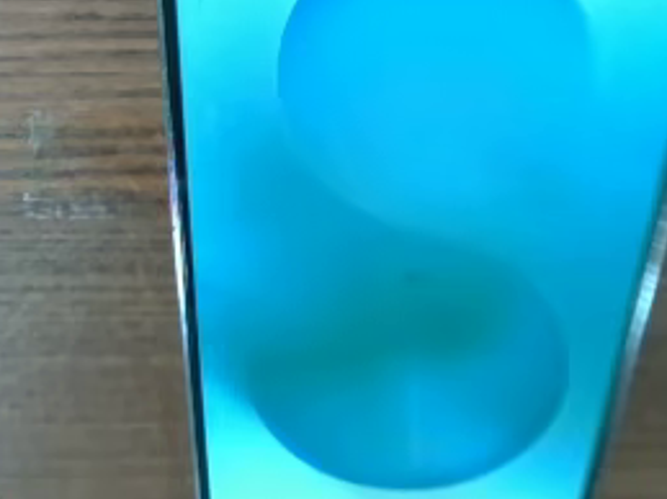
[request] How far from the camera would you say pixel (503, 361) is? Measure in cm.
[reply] 13.1 centimetres
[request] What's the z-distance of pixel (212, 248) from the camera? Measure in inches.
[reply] 4.8 inches
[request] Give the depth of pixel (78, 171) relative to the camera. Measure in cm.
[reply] 12.7 centimetres
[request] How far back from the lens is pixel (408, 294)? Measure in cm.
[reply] 12.4 centimetres
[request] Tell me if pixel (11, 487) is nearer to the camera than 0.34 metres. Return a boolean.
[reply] True
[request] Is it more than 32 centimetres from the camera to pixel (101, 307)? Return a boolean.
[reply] False
